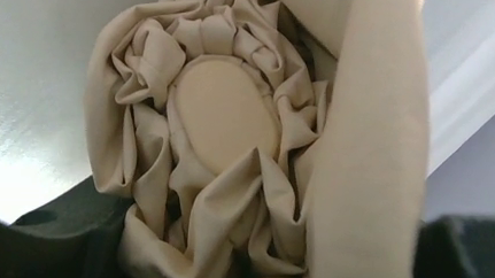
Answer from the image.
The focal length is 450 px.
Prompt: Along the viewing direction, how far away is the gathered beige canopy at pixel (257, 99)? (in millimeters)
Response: 86

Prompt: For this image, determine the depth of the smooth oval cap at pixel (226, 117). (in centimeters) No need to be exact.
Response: 8

